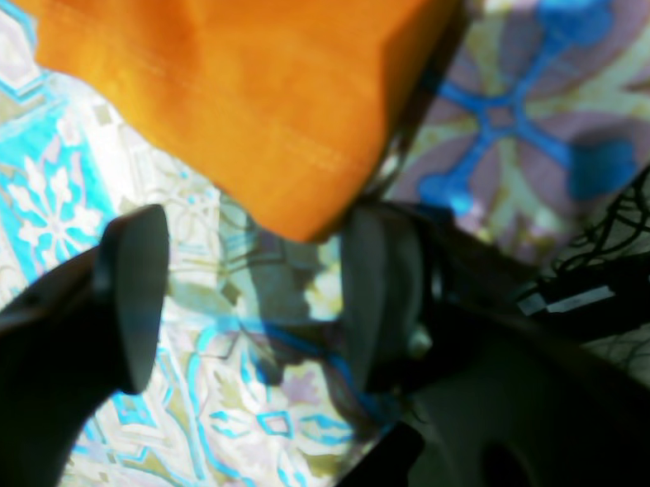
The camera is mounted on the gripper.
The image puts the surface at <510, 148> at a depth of 10 cm.
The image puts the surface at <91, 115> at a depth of 16 cm.
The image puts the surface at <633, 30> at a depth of 9 cm.
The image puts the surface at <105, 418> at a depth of 22 cm.
